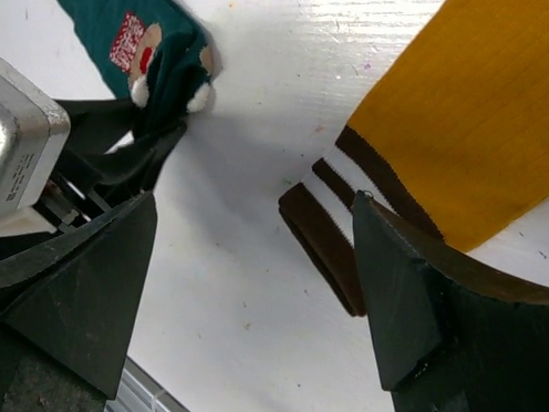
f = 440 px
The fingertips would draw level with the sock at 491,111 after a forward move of 0.035 metres.
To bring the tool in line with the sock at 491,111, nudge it right.
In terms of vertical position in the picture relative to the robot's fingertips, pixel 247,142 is further up.
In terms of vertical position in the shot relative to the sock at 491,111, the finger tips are further down.
